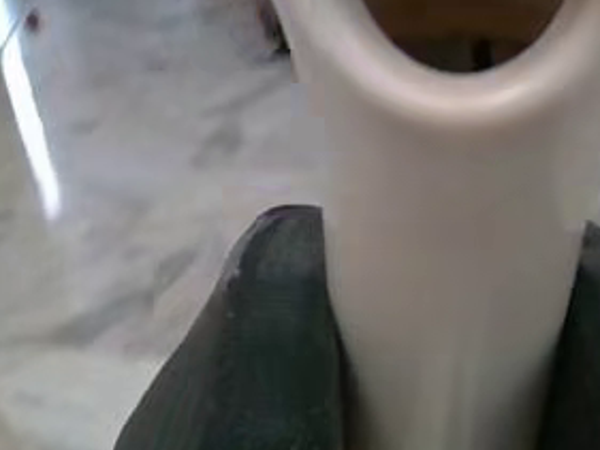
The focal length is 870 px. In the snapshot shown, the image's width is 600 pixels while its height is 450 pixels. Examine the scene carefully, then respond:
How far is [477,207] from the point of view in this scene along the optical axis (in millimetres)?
61

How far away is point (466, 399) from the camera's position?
0.074m

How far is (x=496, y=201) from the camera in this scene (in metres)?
0.060

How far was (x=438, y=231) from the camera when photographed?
0.062 metres

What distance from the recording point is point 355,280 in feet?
0.227

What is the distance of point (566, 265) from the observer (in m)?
0.068

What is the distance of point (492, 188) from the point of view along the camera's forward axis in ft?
0.196

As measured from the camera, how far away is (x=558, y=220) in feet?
0.208

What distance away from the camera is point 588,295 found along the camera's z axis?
7.7 cm
